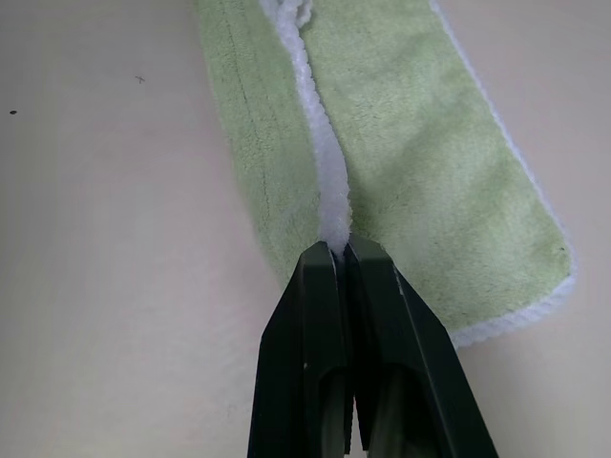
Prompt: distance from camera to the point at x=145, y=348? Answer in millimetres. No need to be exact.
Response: 144 mm

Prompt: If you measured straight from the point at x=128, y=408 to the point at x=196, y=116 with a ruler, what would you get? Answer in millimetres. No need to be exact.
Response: 134 mm

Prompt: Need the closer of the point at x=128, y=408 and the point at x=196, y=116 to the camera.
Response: The point at x=128, y=408

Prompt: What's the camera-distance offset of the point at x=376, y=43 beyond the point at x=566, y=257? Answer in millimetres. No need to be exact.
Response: 37 mm

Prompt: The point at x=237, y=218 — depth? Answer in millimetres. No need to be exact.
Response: 170 mm

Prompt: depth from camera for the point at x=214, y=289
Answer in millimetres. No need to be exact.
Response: 157 mm

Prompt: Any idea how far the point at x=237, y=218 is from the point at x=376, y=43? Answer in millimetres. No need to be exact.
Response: 151 mm

